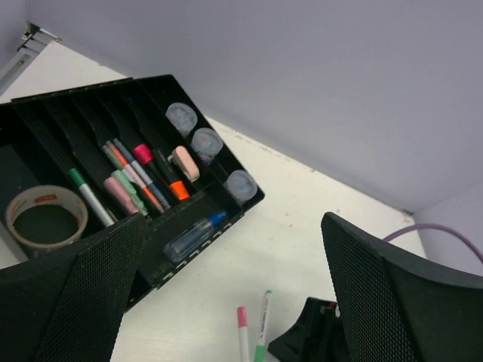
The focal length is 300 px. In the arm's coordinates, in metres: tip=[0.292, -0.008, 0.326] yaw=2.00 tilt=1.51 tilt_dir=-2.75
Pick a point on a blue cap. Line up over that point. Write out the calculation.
Blue cap: at (218, 219)
Where the gripper would land: (104, 337)
Gap right in the image ≈ 0.132 m
Gap up in the image ≈ 0.194 m
Image right, in the arm's axes = (cos(yaw), sin(yaw)) = (cos(2.00), sin(2.00)) = (-0.416, 0.909)
Image up, in the arm's axes = (-sin(yaw), cos(yaw)) = (-0.909, -0.416)
Move = gap right * image right + gap up * image up = 0.132 * (-0.416, 0.909) + 0.194 * (-0.909, -0.416) = (-0.231, 0.039) m
Target = tip + move = (0.292, -0.008) + (-0.231, 0.039) = (0.061, 0.031) m
Length of the move = sqrt((-0.231)^2 + 0.039^2) = 0.234 m
Lined up before moving (within 0.02 m)? 0.234 >= 0.02, so no
